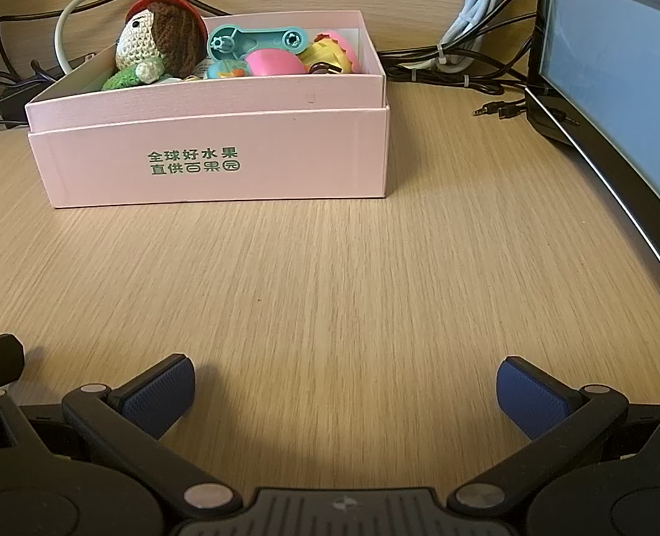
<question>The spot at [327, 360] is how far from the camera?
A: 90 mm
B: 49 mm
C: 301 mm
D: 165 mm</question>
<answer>D</answer>
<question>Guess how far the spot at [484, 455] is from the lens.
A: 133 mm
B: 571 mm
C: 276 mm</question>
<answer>A</answer>
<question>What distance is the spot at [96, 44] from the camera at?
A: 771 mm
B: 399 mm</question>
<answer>B</answer>
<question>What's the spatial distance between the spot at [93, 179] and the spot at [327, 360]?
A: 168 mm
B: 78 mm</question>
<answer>A</answer>
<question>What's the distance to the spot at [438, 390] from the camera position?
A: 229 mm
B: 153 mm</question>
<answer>B</answer>
